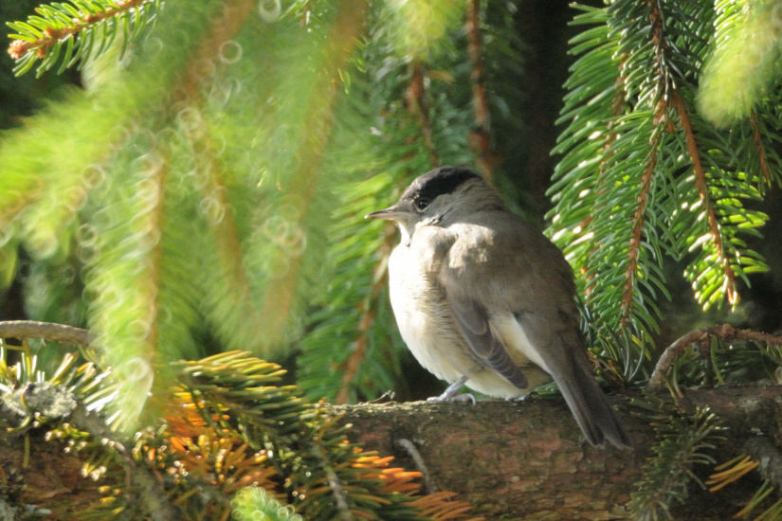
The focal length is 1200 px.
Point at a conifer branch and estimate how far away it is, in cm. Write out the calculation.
Location: (705, 199)
Endpoints: (675, 91), (736, 303)
Size in pixels = √((736 − 675)² + (303 − 91)²) = 221 px
Actual size ≈ 8.0 cm
Depth = focal length × actual size ÷ size in pixels = 1200 × 8.0 ÷ 221 = 43.4 cm
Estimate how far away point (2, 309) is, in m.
0.521
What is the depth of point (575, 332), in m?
0.482
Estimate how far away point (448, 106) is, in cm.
48.1
